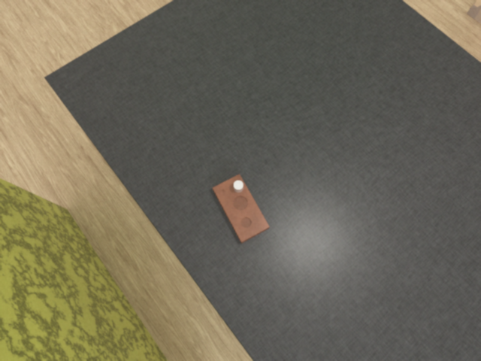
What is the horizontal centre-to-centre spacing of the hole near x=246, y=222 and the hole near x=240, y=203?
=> About 4.7 cm
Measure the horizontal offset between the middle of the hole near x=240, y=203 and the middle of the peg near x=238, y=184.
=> About 3.7 cm
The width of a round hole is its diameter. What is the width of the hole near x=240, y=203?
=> About 3.4 cm
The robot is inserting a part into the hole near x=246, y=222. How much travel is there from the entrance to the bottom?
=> About 0.4 cm
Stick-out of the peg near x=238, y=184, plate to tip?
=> About 2.5 cm
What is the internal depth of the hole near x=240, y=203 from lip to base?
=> About 0.3 cm
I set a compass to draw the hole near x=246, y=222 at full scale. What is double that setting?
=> About 2.4 cm
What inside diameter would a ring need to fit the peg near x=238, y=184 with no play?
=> About 2.2 cm
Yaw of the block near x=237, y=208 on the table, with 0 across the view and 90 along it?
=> About 62°
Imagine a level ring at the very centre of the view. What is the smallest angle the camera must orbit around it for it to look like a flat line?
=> About 71°
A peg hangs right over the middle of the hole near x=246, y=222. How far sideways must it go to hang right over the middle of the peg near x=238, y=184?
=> About 8.4 cm
